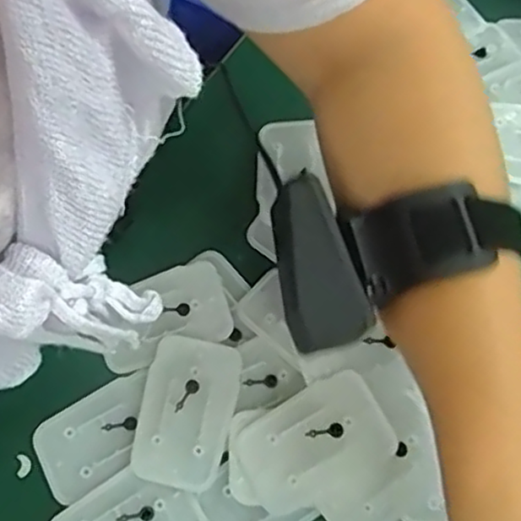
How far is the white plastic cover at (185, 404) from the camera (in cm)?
33.1
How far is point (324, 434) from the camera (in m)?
0.31
